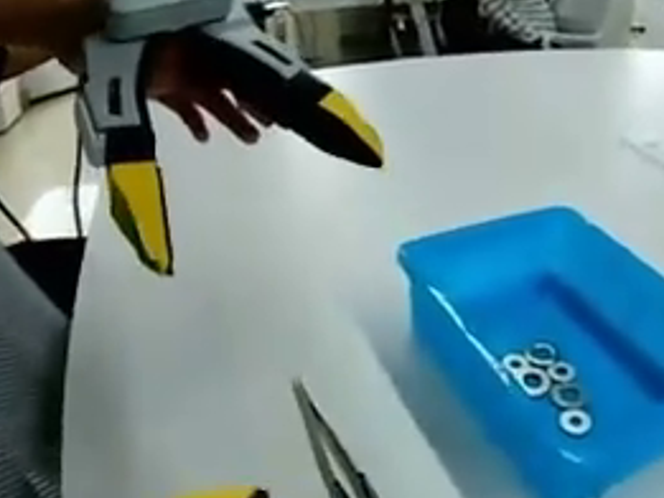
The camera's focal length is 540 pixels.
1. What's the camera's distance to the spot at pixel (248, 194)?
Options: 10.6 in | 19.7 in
19.7 in
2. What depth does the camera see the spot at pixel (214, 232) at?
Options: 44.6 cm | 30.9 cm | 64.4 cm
44.6 cm
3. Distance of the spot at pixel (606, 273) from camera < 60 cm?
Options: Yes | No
Yes
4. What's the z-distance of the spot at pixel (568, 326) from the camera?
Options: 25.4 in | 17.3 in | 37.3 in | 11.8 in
11.8 in
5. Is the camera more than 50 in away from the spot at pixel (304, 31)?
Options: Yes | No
Yes
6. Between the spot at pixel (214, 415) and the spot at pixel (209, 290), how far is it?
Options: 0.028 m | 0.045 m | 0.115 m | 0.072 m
0.115 m
